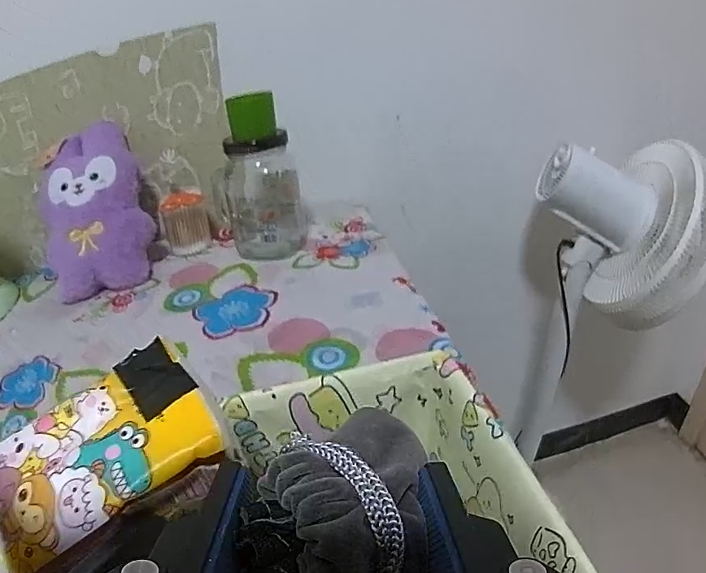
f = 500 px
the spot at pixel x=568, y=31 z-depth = 643 mm
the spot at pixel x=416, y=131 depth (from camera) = 681 mm
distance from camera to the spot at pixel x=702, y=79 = 706 mm
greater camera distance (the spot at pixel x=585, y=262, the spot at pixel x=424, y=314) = the spot at pixel x=585, y=262
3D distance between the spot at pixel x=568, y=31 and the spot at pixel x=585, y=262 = 357 mm
